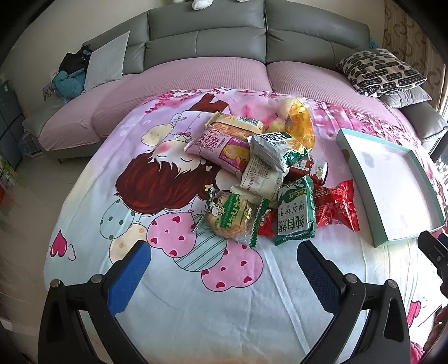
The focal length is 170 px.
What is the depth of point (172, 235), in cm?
19.5
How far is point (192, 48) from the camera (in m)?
0.72
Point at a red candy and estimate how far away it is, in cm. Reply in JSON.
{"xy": [335, 206], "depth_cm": 16.4}
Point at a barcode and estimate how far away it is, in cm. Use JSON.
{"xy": [254, 121], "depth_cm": 27.1}
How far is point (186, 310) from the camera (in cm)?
14.6
